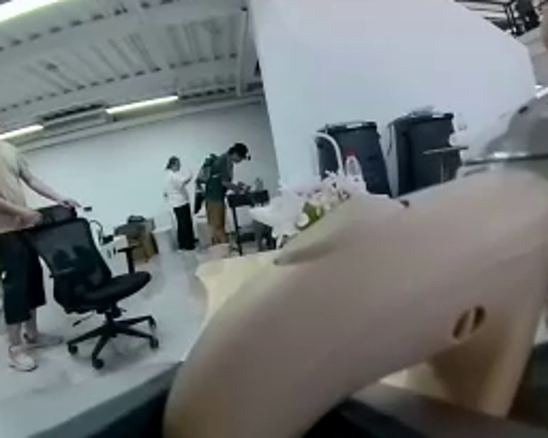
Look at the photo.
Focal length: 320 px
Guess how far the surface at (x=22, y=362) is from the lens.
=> 171.4 centimeters.
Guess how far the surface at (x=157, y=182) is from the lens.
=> 449.4 centimeters.
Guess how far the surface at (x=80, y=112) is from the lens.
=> 413.0 centimeters.
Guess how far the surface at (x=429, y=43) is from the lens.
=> 325.4 centimeters.
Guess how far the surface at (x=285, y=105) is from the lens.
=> 271.4 centimeters.
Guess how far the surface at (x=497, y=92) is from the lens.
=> 344.5 centimeters.
